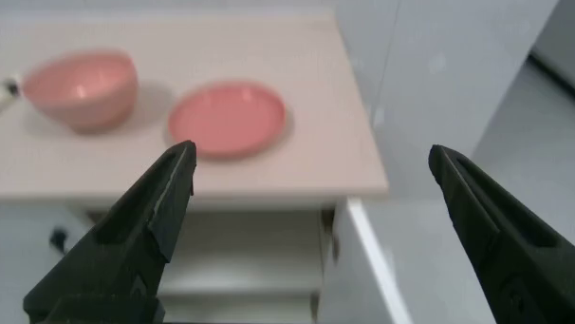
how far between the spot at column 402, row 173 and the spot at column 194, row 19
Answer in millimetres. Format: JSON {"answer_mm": 955}
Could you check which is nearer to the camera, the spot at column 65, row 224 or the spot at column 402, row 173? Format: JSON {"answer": "spot at column 65, row 224"}
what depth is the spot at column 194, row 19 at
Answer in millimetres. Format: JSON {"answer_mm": 796}
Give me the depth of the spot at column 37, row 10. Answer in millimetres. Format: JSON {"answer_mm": 778}
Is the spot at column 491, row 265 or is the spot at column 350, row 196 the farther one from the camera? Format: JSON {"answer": "spot at column 350, row 196"}
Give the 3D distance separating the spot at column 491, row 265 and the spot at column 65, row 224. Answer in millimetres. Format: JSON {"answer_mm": 530}
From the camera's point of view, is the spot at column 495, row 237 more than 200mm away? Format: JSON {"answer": false}
